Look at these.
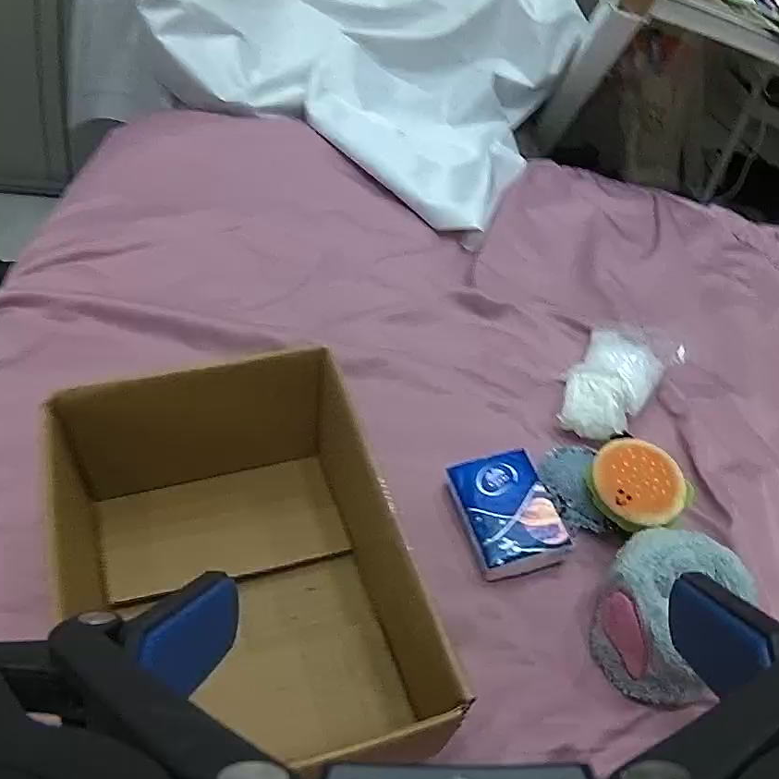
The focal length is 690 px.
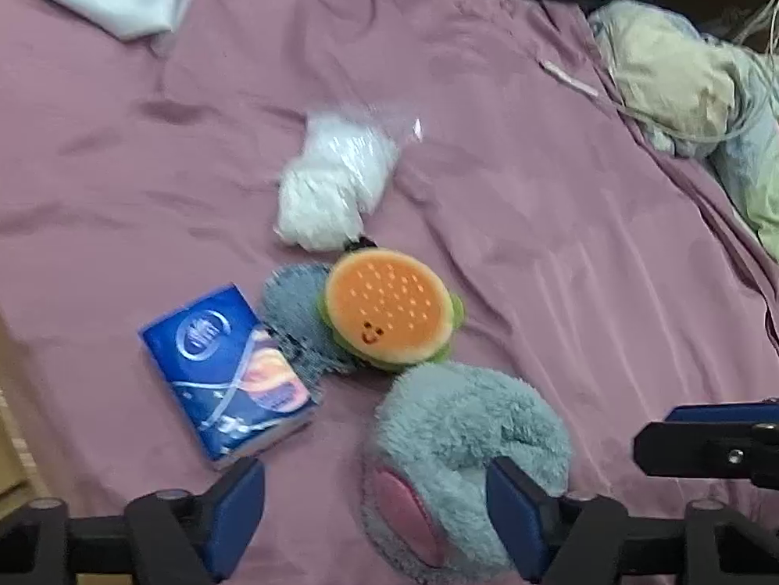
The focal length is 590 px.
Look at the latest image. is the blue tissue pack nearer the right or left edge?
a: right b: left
b
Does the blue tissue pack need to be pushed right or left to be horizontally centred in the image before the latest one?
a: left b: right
a
